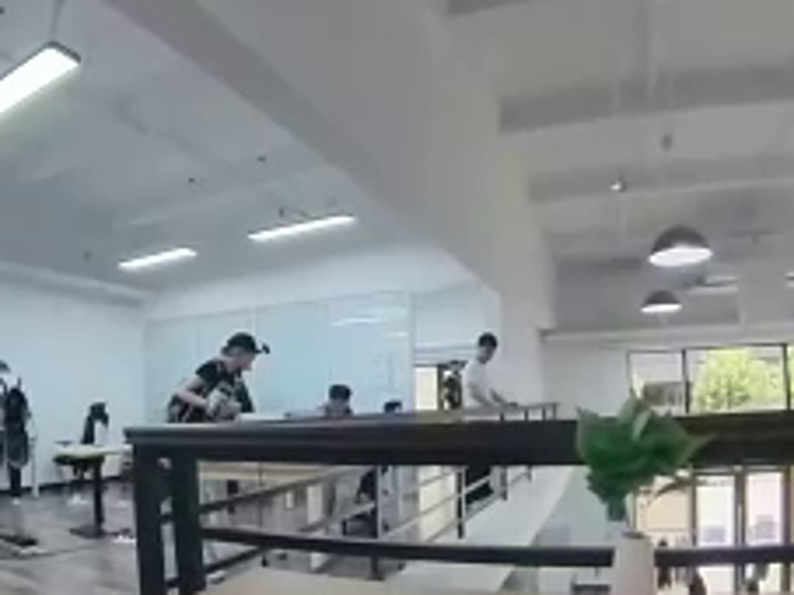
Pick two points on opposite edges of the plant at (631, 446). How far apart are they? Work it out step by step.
Physical span ≈ 11.9 cm
Edge pixels: (586, 477), (673, 418)
Span in the image = sqrt((673 - 586)^2 + (477 - 418)^2) = 105 px
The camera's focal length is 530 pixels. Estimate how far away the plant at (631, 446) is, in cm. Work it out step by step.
Depth = focal length * physical span / span in the image = 530 * 11.9 / 105 = 60.1 cm
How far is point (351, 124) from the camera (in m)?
2.108
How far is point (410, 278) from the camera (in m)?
5.690
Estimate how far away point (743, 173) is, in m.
5.091
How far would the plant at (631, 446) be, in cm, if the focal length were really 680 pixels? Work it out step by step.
Depth = focal length * physical span / span in the image = 680 * 11.9 / 105 = 77.1 cm
